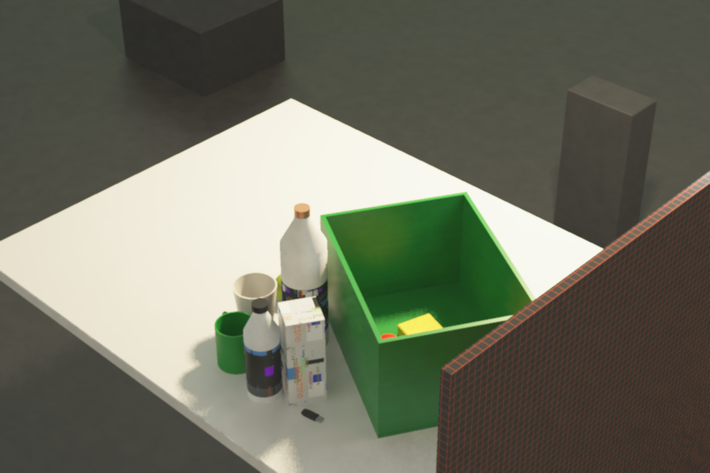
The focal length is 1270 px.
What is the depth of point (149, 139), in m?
4.88
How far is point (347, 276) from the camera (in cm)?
229.2
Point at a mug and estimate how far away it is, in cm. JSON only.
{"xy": [231, 341], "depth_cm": 236.0}
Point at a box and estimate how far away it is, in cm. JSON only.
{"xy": [302, 351], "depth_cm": 226.0}
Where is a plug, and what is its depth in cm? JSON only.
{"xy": [312, 415], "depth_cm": 230.0}
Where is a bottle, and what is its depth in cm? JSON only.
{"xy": [262, 355], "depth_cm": 227.3}
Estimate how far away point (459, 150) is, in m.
4.80
